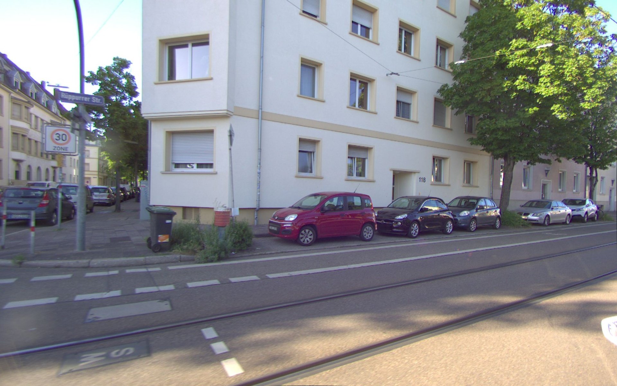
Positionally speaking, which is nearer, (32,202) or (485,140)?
(32,202)

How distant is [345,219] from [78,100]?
725cm

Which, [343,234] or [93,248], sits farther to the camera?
[343,234]

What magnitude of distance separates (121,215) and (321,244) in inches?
407

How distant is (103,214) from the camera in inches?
604

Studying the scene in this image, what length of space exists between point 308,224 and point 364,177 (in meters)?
6.58

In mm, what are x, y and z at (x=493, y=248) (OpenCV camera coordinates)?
(5145, 1433, 8929)

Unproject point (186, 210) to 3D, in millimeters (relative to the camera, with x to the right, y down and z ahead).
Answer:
(-4795, 558, 12185)

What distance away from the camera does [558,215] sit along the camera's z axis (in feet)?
63.0

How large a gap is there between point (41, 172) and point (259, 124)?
157 feet

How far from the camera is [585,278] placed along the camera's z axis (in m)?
5.87

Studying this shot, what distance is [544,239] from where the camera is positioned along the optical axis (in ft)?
36.4

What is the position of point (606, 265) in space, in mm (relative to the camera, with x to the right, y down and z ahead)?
(6522, 1488, 6978)

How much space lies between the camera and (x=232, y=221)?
27.0 ft

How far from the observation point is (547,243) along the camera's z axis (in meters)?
9.91

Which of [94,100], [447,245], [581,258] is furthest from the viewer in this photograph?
[447,245]

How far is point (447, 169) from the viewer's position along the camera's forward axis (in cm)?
1870

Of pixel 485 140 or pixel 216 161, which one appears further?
pixel 485 140

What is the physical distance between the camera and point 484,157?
2096 cm

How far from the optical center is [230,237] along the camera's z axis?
24.3 feet

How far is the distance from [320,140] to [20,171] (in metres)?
42.3

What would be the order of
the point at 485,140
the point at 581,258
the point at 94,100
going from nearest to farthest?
the point at 94,100 → the point at 581,258 → the point at 485,140

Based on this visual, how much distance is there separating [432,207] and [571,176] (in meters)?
27.8
